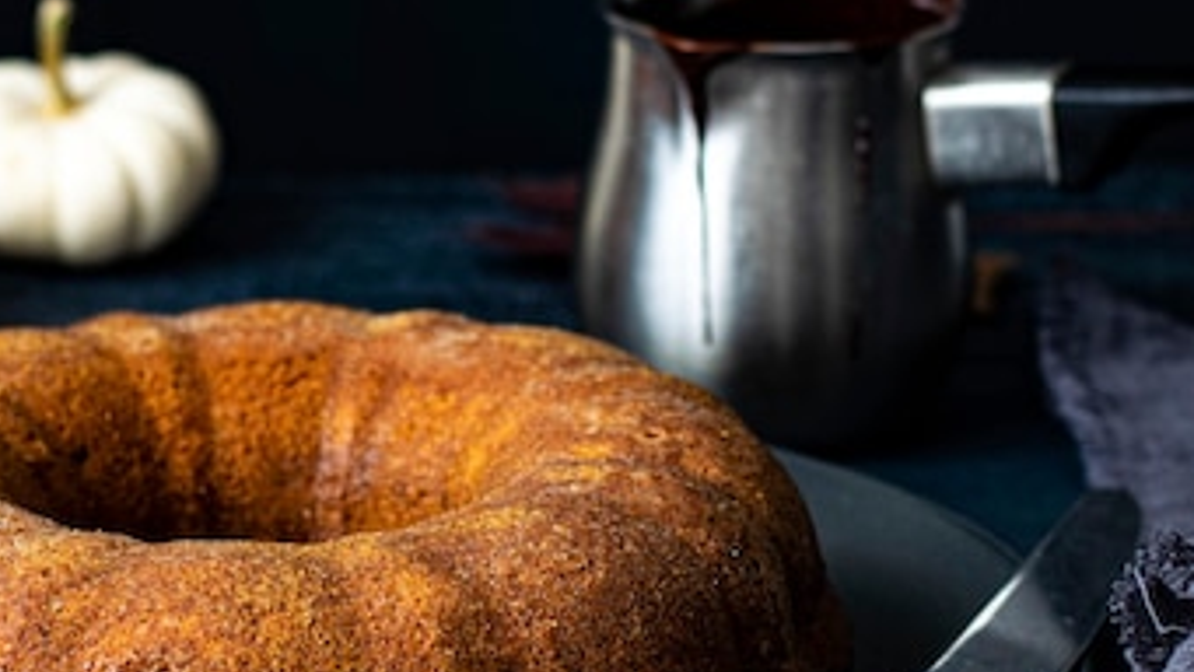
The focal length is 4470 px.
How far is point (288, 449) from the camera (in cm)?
92.7
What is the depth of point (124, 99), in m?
1.261
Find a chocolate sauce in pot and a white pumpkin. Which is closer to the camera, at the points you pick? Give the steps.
Chocolate sauce in pot: at (796, 8), depth ≈ 109.4 cm
White pumpkin: at (61, 152), depth ≈ 123.0 cm
Depths: 109.4 < 123.0
Closer: chocolate sauce in pot
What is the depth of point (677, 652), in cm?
81.8
